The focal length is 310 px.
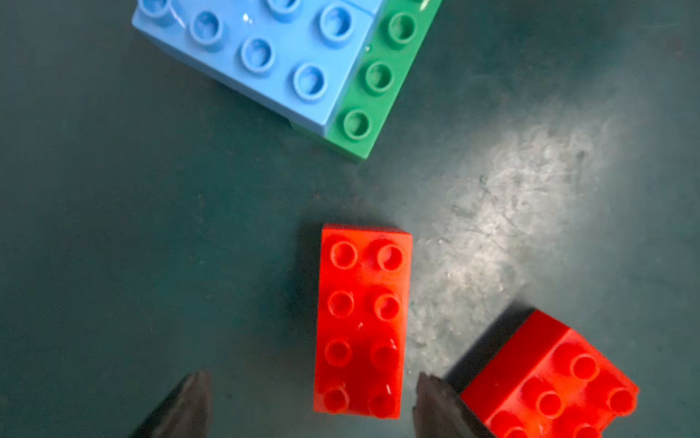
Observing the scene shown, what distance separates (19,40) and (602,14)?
231 mm

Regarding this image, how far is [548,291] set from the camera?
136mm

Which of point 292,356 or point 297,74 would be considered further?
point 292,356

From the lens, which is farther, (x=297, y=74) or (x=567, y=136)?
(x=567, y=136)

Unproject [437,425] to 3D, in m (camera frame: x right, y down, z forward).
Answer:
(0.021, 0.047, 0.078)

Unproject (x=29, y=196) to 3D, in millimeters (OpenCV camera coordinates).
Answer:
(-136, -9, 117)

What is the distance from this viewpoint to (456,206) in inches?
5.14

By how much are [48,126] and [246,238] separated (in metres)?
0.093

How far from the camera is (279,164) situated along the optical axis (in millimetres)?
124

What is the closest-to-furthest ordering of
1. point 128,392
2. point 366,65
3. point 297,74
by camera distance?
point 297,74 → point 366,65 → point 128,392

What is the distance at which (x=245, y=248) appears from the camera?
0.125 m

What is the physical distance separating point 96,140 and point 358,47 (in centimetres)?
11.3

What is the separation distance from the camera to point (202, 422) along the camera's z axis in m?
0.085

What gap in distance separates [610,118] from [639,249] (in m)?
0.050

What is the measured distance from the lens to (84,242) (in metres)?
0.120

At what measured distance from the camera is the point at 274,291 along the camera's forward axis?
12.7cm

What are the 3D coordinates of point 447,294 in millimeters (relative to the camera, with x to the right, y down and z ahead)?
(38, 29, 133)

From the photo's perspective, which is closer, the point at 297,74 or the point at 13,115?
the point at 297,74

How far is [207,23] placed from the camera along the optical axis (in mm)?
83

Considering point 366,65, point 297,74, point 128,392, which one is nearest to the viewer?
point 297,74

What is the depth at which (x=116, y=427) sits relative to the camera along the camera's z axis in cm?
12.5

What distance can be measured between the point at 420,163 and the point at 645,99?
88mm

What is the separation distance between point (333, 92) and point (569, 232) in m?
0.110
